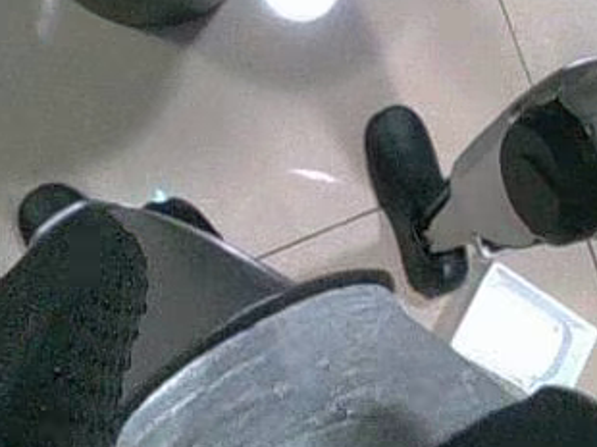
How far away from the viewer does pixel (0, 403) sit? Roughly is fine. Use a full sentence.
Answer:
In this image, the depth of pixel (0, 403) is roughly 7 cm.
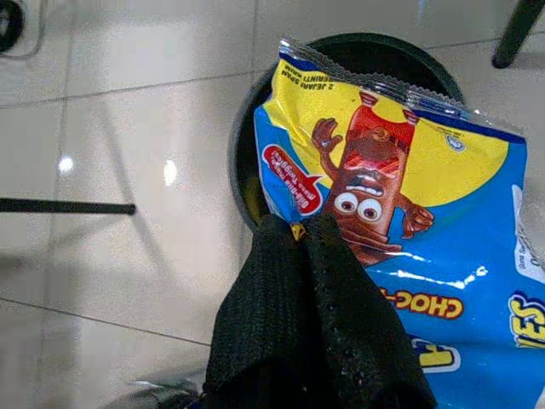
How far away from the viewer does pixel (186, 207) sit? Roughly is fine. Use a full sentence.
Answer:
In this image, the depth of pixel (186, 207) is roughly 71 cm.
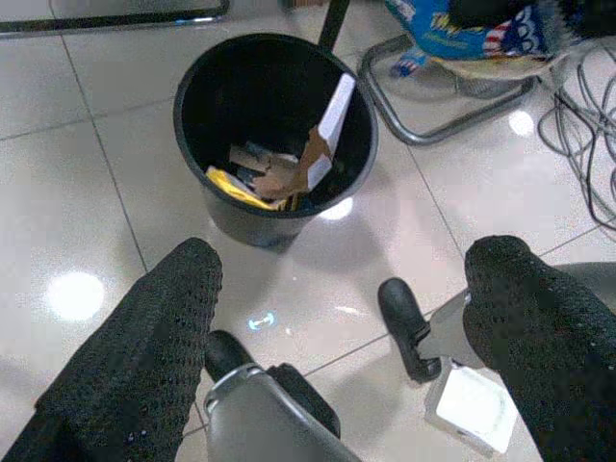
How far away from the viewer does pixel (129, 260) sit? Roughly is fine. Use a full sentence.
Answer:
In this image, the depth of pixel (129, 260) is roughly 62 cm.
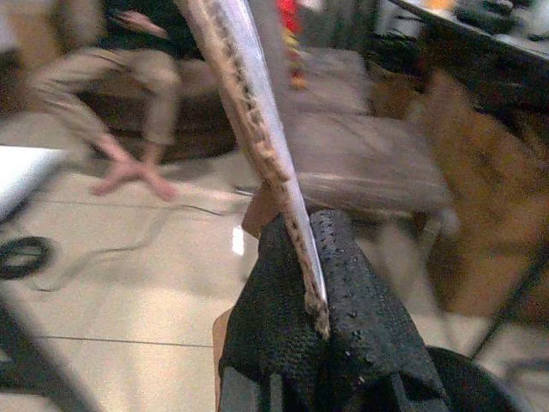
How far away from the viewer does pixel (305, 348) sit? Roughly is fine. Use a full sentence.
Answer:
In this image, the depth of pixel (305, 348) is roughly 5 cm.
